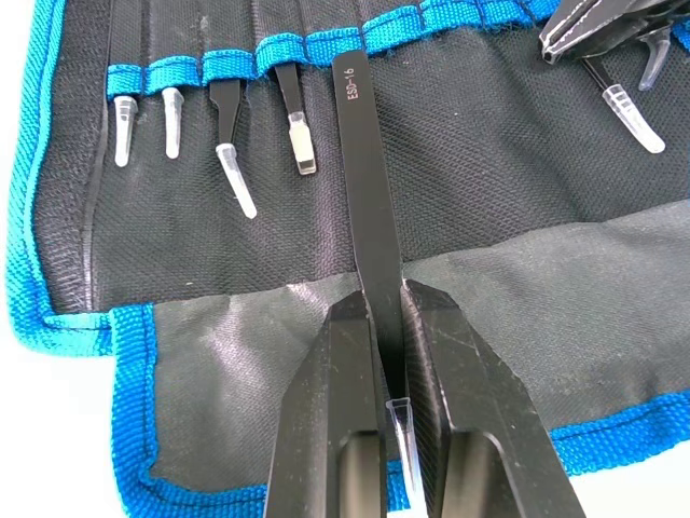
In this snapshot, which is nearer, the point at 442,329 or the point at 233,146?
the point at 442,329

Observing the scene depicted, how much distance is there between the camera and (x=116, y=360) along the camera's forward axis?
0.351ft

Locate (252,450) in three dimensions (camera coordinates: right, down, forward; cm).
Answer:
(-2.2, 4.4, 9.7)

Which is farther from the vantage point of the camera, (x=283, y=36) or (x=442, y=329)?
(x=283, y=36)

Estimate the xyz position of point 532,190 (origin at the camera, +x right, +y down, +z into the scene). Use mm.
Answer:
(52, -19, 119)

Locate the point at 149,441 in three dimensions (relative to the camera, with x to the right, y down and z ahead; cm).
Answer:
(-4.7, 4.4, 10.0)

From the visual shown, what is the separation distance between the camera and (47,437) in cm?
10.5

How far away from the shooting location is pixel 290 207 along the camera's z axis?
12.6cm

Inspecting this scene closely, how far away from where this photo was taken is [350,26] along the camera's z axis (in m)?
0.14

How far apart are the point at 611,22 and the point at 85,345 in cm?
17.3

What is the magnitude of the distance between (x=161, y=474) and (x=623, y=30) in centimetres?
17.5

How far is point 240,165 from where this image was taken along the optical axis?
0.13 m

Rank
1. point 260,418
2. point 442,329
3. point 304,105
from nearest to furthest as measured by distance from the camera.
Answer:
1. point 442,329
2. point 260,418
3. point 304,105

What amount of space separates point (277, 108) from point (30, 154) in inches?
3.19

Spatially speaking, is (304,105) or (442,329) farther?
(304,105)

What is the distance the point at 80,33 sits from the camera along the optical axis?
15.5 centimetres

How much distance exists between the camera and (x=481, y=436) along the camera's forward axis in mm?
56

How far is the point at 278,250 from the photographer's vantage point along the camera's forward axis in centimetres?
12.2

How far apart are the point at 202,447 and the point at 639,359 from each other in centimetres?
10.9

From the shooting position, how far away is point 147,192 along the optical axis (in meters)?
0.13

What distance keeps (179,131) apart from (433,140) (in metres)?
0.08

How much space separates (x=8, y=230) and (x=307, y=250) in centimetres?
9.2

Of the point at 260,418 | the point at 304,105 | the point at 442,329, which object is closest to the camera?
the point at 442,329
